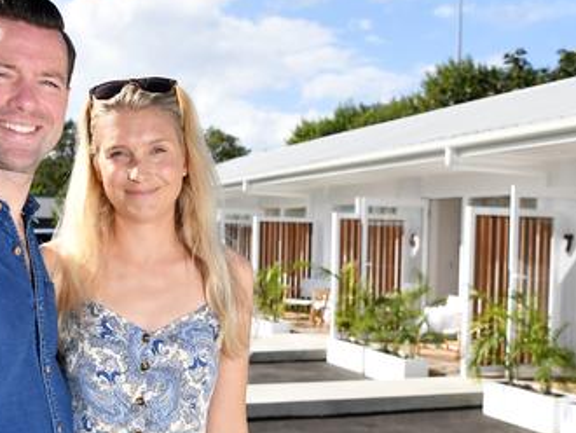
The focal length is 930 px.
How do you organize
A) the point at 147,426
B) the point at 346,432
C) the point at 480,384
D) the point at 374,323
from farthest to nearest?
the point at 374,323 → the point at 480,384 → the point at 346,432 → the point at 147,426

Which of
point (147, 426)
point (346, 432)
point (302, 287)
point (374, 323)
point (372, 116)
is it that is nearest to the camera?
point (147, 426)

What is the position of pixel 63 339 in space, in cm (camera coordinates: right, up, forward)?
(-50, -28, 205)

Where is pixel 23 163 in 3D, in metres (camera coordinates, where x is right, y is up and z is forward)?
(-0.48, 0.10, 1.66)

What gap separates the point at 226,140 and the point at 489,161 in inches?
1923

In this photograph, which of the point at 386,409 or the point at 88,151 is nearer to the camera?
the point at 88,151

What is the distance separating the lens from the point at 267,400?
27.5 ft

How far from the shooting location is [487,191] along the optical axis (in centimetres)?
1234

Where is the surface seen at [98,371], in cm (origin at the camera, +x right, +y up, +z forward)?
(-41, -34, 198)

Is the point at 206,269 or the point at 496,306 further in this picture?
the point at 496,306

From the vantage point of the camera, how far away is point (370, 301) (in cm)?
1153

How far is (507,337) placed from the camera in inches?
364

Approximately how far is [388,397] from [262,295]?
6.74 meters

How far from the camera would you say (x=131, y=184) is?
2.13m

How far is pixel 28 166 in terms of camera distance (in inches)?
66.2

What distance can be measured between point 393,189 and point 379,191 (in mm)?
571

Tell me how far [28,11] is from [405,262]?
1267 cm

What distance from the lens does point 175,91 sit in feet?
7.21

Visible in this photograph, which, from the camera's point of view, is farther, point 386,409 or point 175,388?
point 386,409

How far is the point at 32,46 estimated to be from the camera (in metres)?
1.67

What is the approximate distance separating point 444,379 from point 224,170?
44.0ft

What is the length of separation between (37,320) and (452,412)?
754cm

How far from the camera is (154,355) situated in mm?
2037
